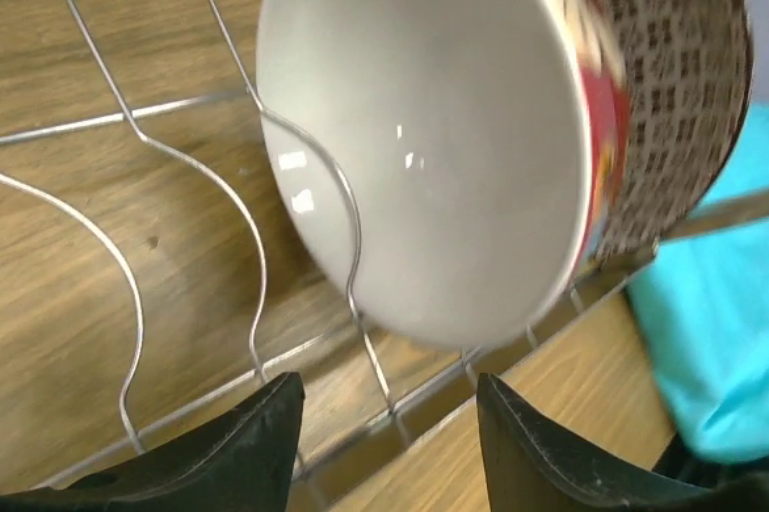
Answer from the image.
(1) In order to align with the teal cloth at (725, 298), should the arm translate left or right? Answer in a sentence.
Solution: Relative to the gripper, the teal cloth is on the right.
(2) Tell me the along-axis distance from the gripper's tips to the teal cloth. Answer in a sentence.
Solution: The axial distance from the jaws to the teal cloth is 6.8 inches.
